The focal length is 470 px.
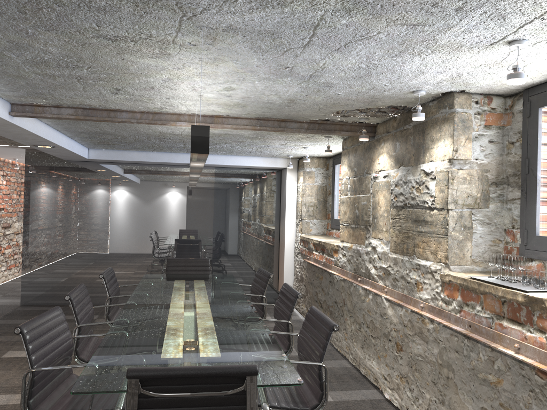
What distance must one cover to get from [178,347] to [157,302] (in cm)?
116

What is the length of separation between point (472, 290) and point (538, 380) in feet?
1.90

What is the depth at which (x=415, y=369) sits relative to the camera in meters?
3.15

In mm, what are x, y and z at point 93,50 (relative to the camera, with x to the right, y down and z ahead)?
(-862, -737, 2265)

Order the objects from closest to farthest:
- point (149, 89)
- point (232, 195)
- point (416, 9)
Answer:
point (416, 9) < point (149, 89) < point (232, 195)

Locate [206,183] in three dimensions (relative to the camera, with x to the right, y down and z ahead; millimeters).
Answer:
(-975, -309, 6948)

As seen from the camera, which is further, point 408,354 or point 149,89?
point 408,354

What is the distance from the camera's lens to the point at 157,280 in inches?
177

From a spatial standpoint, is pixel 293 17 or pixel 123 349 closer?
pixel 293 17

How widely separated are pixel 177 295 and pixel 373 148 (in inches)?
79.7

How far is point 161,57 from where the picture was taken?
234 centimetres

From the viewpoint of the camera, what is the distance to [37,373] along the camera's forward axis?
2227 mm

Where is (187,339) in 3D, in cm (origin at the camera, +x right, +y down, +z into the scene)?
(-46, 72, 253)

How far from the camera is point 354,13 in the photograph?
1.75 meters

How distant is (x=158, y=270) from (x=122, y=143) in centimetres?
202

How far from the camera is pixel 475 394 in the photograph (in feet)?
8.25

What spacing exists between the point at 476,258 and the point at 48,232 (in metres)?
5.70

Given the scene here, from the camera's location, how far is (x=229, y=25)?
190 centimetres

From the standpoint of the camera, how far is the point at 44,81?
9.38ft

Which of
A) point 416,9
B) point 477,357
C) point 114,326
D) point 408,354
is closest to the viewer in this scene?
point 416,9

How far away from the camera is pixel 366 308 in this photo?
13.3ft

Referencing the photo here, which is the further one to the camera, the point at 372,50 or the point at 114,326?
the point at 114,326

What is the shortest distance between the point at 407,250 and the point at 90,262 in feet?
16.0
